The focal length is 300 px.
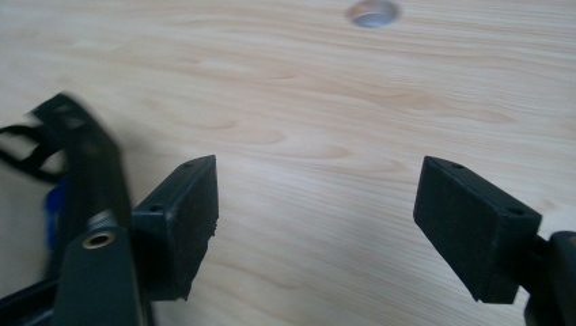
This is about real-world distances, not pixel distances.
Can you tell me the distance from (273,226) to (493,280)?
0.126 meters

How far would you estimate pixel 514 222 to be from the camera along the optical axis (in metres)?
0.066

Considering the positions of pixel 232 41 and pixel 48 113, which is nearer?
pixel 48 113

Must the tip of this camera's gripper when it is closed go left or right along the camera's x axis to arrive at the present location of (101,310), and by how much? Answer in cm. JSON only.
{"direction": "left", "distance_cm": 3.9}

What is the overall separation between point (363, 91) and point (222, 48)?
0.149 m

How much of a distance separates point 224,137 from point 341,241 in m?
0.116

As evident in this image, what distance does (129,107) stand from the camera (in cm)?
26.3

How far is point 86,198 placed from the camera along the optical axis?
148 millimetres

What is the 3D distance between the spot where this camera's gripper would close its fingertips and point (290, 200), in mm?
80

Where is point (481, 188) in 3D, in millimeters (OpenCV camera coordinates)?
(52, 7, 78)

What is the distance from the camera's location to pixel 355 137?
0.685ft

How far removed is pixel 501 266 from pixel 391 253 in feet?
0.320

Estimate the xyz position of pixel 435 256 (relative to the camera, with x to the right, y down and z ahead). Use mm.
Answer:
(80, 51, 160)

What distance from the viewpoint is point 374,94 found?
0.749 feet

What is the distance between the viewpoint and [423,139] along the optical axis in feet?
0.656

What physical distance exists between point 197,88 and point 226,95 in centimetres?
3.1

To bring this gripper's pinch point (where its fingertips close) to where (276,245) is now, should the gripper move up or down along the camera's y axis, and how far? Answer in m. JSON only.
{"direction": "down", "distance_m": 0.043}

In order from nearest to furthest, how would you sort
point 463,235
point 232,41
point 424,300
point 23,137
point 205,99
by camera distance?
point 463,235
point 424,300
point 23,137
point 205,99
point 232,41

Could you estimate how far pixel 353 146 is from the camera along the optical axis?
0.206 metres

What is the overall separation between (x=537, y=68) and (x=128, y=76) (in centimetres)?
34.9

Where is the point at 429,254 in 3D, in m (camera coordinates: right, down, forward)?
(0.078, 0.050, 0.161)

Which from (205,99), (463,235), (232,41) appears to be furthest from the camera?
(232,41)

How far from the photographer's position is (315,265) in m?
0.166

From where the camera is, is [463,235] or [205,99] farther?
[205,99]

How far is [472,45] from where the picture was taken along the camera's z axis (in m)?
0.241

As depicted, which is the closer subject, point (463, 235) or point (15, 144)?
point (463, 235)

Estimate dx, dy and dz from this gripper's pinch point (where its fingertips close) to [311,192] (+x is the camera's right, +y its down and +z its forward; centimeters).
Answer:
(0.7, 1.3, 7.9)
